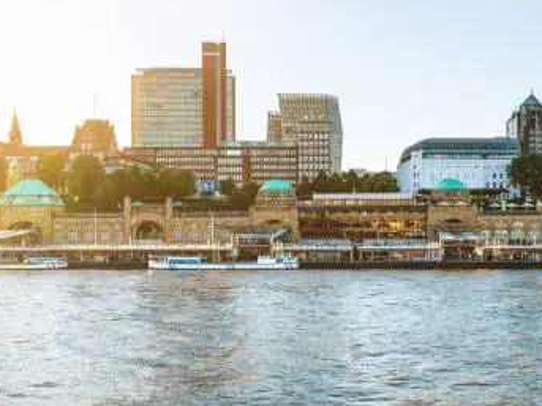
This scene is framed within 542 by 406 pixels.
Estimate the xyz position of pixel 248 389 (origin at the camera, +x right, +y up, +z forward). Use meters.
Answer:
(-0.80, -6.78, 31.11)

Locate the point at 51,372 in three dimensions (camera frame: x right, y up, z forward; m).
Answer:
(-8.91, -6.90, 35.47)

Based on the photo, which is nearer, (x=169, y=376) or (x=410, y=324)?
(x=169, y=376)

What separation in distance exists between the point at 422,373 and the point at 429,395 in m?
4.60

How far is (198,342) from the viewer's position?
44.2m

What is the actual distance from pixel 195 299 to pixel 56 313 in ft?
44.3

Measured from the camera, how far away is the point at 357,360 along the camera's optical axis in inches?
1468

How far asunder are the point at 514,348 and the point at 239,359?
44.0 feet

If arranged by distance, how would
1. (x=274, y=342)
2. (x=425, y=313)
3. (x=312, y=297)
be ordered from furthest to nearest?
1. (x=312, y=297)
2. (x=425, y=313)
3. (x=274, y=342)

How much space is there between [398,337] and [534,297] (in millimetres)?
27354

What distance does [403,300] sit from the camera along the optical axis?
67.0 m

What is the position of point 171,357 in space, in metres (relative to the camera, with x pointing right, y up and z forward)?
(-4.49, -7.02, 39.08)

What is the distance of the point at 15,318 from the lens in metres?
56.4

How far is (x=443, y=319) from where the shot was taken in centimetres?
5296

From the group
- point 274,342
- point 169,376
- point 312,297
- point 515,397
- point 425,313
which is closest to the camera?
point 515,397

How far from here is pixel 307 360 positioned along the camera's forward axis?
37430mm

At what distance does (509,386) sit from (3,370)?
2044cm

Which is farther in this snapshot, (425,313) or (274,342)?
(425,313)

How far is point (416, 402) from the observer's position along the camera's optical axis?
93.3ft

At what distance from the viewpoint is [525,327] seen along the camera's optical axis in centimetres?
4856

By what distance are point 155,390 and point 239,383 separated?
317 cm

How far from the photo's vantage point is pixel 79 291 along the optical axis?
262 ft
